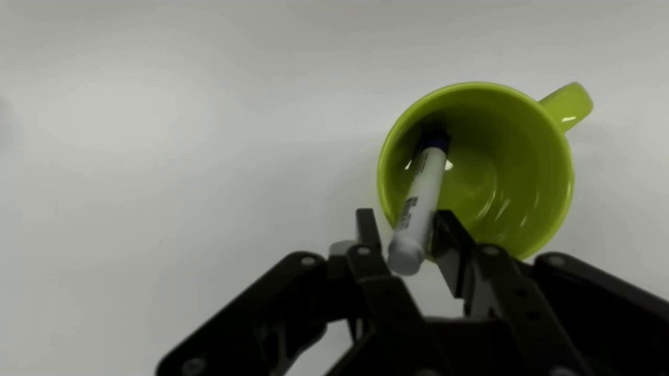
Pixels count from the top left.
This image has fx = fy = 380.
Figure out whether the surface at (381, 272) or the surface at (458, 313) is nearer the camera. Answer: The surface at (381, 272)
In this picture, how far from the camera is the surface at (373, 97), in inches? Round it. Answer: 11 in
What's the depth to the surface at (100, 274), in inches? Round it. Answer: 11 in
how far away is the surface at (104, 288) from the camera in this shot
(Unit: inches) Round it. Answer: 11 in
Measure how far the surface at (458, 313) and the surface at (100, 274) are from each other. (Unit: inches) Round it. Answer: 10 in
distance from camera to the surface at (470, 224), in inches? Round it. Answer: 10 in
